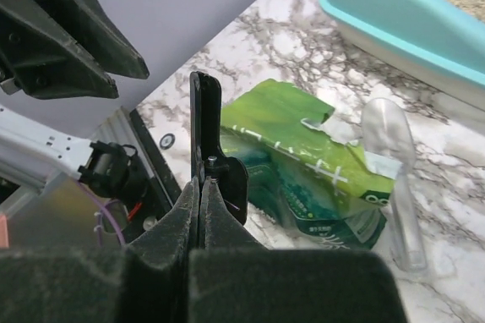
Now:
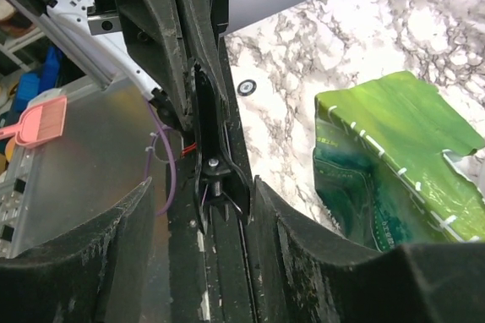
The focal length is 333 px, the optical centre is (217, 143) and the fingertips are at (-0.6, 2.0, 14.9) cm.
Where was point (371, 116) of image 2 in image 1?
[250, 117]
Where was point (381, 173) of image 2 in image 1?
[274, 156]
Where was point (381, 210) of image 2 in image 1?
[286, 185]
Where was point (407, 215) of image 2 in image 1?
[302, 178]
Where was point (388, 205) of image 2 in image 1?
[288, 178]
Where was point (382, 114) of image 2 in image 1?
[258, 114]
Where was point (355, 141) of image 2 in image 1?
[246, 140]
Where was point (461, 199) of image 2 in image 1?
[320, 145]
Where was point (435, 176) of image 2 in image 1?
[300, 138]
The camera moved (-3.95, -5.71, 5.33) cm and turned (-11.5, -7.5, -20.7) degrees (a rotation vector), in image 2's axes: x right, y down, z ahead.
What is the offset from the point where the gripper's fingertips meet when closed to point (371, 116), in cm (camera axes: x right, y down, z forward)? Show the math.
Same point in image 1: (250, 117)
Lens distortion: small
Without the rotation = (250, 117) rotated by (11.5, 7.5, 20.7) degrees = (316, 70)
Parallax in x = 316 - 371 = -55 px
Pixels from centre = 316 - 217 = 99 px
Depth = (focal length * move right - pixels from centre * move ahead) / parallax = (333 * (-3.95) - 99 * 5.33) / (-55) = (-1315.35 - 527.67) / (-55) = -1843.02 / (-55) = 33.5 cm
Right of the camera = (x - centre x) * depth / focal length = (371 - 217) * 33.5 / 333 = 15.5 cm
Down from the camera = (y - centre y) * depth / focal length = (116 - 143) * 33.5 / 333 = -2.7 cm
Offset = (right, down, depth) - fingertips = (15.5, -2.7, 33.5) - (-0.6, 2.0, 14.9) = (16.1, -4.7, 18.6) cm
If I closed now, would that point be between the fingertips? no
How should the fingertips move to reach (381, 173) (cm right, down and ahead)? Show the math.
Same point in image 1: (274, 156)
Lens distortion: small
Without the rotation = (274, 156) rotated by (11.5, 7.5, 20.7) degrees = (323, 118)
Parallax in x = 323 - 381 = -58 px
Pixels from centre = 323 - 217 = 106 px
Depth = (focal length * move right - pixels from centre * move ahead) / parallax = (333 * (-3.95) - 106 * 5.33) / (-58) = (-1315.35 - 564.98) / (-58) = -1880.33 / (-58) = 32.4 cm
Right of the camera = (x - centre x) * depth / focal length = (381 - 217) * 32.4 / 333 = 16.0 cm
Down from the camera = (y - centre y) * depth / focal length = (173 - 143) * 32.4 / 333 = 2.9 cm
Offset = (right, down, depth) - fingertips = (16.0, 2.9, 32.4) - (-0.6, 2.0, 14.9) = (16.6, 0.9, 17.5) cm
If I closed now, would that point be between the fingertips? no
